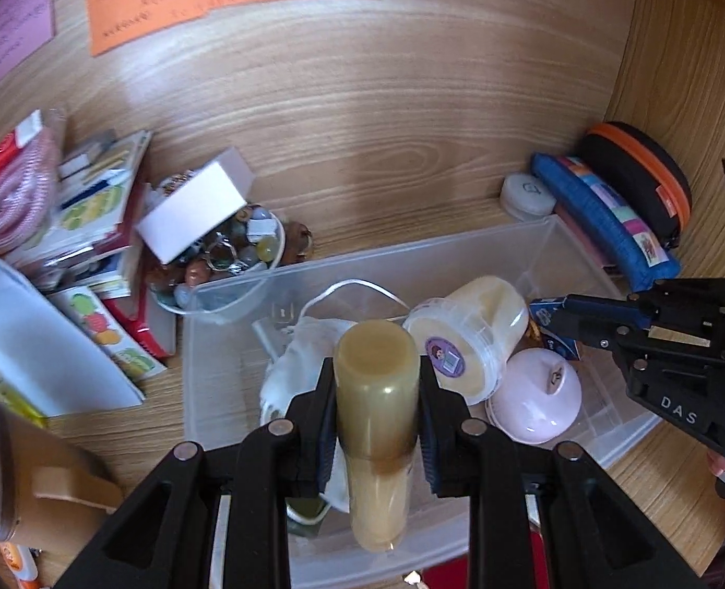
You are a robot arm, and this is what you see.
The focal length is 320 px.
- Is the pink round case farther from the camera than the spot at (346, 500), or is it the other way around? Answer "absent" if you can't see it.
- the pink round case
